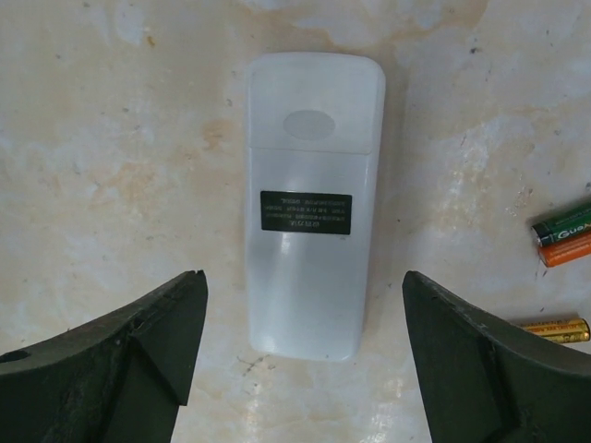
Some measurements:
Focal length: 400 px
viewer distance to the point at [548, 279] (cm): 17.3
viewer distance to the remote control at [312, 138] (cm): 15.2
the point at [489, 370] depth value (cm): 7.6
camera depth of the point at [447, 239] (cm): 17.4
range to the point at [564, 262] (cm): 16.1
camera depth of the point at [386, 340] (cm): 19.6
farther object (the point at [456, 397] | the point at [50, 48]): point at [50, 48]
